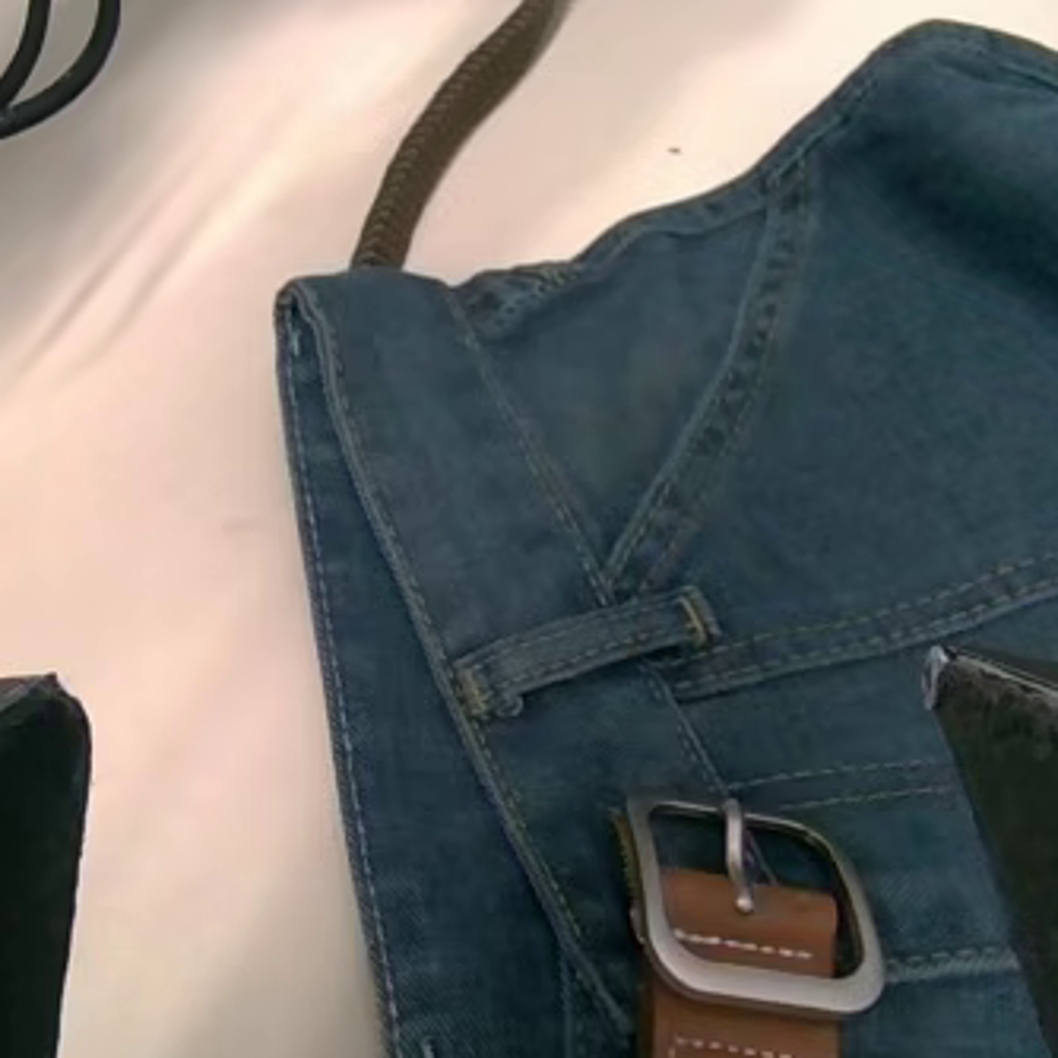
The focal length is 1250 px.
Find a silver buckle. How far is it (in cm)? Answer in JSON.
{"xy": [711, 980], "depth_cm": 19.4}
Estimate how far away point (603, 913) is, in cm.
22.5
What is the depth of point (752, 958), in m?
0.20
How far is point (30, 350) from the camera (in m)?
0.35
